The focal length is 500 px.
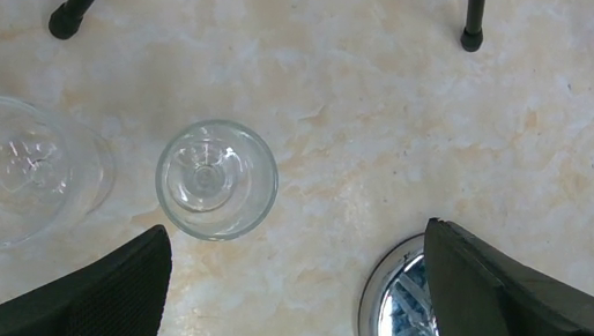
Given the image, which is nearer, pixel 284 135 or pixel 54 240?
pixel 54 240

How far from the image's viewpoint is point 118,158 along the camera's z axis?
37.0cm

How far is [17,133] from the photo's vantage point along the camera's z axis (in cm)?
20.1

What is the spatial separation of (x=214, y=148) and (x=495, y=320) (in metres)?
0.209

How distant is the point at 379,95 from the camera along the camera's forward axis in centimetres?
42.8

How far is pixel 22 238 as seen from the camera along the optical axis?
0.638 feet

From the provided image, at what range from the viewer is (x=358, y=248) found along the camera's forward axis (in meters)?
0.422

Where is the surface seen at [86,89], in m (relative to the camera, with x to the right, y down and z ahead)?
(-0.153, -0.057, 0.364)

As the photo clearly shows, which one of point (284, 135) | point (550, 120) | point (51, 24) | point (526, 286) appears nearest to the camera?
point (526, 286)

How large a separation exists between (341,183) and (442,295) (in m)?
0.287

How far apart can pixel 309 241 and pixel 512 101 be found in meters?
0.236

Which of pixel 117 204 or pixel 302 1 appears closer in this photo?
pixel 117 204

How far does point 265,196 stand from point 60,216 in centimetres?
11.2

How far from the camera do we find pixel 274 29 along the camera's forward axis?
403 mm

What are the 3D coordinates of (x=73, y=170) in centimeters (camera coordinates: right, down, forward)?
(-9.5, 0.1, 21.2)

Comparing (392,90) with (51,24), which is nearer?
(51,24)

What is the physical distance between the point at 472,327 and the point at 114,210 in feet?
1.023

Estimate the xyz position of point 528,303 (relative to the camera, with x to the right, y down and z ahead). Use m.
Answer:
(0.041, 0.024, 0.086)

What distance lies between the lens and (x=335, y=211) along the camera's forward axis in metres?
0.416

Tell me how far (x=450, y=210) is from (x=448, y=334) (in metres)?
0.336

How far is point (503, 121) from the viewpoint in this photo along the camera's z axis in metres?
0.463

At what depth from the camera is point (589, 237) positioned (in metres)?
0.490

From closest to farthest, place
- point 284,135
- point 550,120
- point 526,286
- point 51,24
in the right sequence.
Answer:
1. point 526,286
2. point 51,24
3. point 284,135
4. point 550,120
